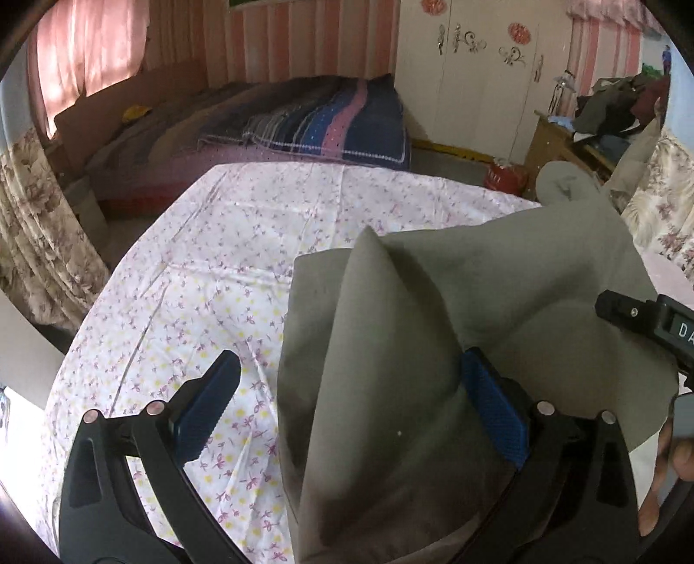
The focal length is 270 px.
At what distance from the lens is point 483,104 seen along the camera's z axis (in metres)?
1.727

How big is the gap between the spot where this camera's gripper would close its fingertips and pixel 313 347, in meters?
0.019

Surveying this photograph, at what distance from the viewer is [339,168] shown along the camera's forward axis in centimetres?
29.1

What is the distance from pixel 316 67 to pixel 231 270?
116.48 inches

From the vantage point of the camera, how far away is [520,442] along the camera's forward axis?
5.2cm

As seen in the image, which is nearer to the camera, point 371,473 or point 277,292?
point 371,473

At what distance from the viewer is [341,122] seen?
3.272ft

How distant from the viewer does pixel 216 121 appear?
1.074 meters

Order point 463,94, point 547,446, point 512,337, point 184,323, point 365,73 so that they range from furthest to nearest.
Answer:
point 365,73
point 463,94
point 184,323
point 512,337
point 547,446

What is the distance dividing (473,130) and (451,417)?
254.0cm

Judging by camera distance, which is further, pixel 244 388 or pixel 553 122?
pixel 553 122

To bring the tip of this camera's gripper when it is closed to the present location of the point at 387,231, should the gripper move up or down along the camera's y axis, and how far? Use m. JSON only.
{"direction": "up", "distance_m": 0.074}

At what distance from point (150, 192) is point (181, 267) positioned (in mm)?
1465

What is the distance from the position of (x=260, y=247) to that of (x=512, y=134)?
262.0 cm

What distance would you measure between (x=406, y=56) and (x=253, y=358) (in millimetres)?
2383

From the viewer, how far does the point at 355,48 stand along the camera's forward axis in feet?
6.390

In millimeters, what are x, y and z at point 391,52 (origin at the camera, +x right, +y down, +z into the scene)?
(434, -2242, 1933)

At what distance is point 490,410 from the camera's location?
7.4 cm

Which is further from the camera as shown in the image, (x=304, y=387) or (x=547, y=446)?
(x=304, y=387)

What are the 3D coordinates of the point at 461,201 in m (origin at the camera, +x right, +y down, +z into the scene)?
(0.120, -0.080, 0.257)

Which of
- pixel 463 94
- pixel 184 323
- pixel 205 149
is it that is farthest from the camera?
pixel 463 94

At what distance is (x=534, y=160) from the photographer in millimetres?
1441

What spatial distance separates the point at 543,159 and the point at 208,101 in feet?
8.120

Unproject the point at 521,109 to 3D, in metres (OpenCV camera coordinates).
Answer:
(1.537, -1.492, 1.636)

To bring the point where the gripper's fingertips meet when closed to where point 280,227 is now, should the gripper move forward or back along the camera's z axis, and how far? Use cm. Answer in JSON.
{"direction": "forward", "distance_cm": 8.6}

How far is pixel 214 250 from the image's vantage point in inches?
7.77

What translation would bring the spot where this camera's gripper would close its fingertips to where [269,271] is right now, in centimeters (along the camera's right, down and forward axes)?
(-5.4, -3.9, 5.3)
